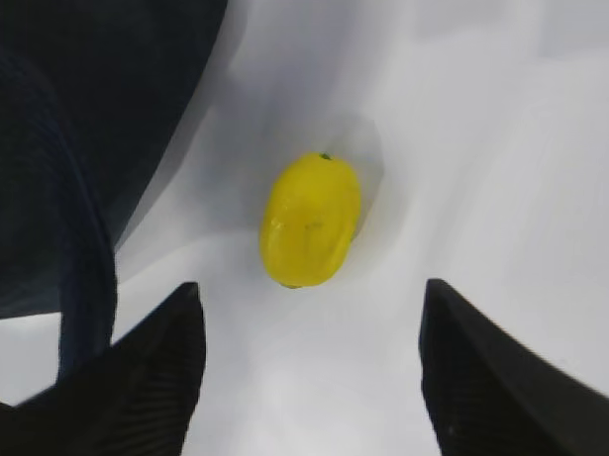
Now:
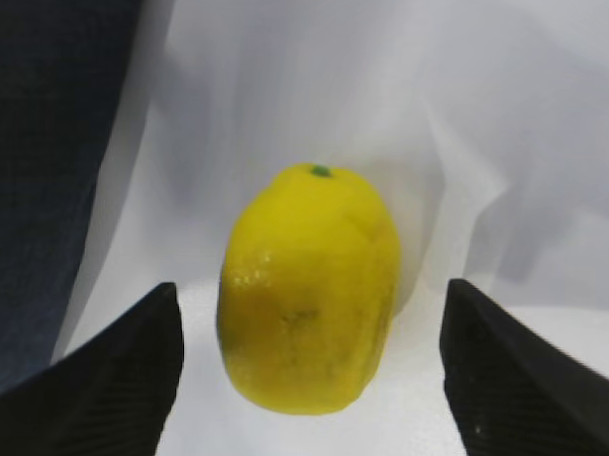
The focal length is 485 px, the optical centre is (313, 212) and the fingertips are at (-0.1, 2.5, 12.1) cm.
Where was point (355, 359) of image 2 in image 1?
[336, 251]
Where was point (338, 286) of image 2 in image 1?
[334, 213]
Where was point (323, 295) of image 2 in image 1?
[326, 217]
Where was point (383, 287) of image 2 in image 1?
[354, 216]
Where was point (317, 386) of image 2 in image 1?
[314, 264]
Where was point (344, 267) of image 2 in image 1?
[338, 204]
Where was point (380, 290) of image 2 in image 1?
[352, 217]
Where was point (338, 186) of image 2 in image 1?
[336, 165]
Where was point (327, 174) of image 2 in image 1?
[329, 158]
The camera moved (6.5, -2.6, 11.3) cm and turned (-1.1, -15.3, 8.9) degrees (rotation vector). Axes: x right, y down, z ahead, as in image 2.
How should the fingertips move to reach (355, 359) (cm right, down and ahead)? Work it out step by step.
Match in image 1: (336, 251)
Lens distortion: small
With the camera's turn undone = (336, 251) rotated by (1.1, 15.3, -8.9) degrees = (476, 229)
Disparity in y = 229 − 359 = -130 px
Pixels from centre = 229 − 212 = 17 px
Depth = (focal length × move down − pixels from centre × move ahead) / disparity = (485 × (-2.6) − 17 × 11.3) / (-130) = (-1261 − 192.1) / (-130) = -1453.1 / (-130) = 11.2 cm
Right of the camera = (x − centre x) × depth / focal length = (355 − 313) × 11.2 / 485 = 1.0 cm
Down from the camera = (y − centre y) × depth / focal length = (359 − 212) × 11.2 / 485 = 3.4 cm
Offset = (right, down, depth) − fingertips = (1.0, 3.4, 11.2) − (-0.1, 2.5, 12.1) = (1.1, 0.9, -0.9) cm
Between the fingers? yes
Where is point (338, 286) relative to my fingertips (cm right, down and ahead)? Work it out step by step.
Match in image 1: (334, 213)
Lens distortion: small
With the camera's turn undone = (334, 213) rotated by (1.1, 15.3, -8.9) degrees = (467, 190)
Disparity in x = 467 − 338 = 129 px
Pixels from centre = 467 − 313 = 154 px
Depth = (focal length × move right − pixels from centre × move ahead) / disparity = (485 × 6.5 − 154 × 11.3) / 129 = (3152.5 − 1740.2) / 129 = 1412.3 / 129 = 10.9 cm
Right of the camera = (x − centre x) × depth / focal length = (338 − 313) × 10.9 / 485 = 0.6 cm
Down from the camera = (y − centre y) × depth / focal length = (286 − 212) × 10.9 / 485 = 1.7 cm
Offset = (right, down, depth) − fingertips = (0.6, 1.7, 10.9) − (-0.1, 2.5, 12.1) = (0.7, -0.8, -1.2) cm
Between the fingers? maybe
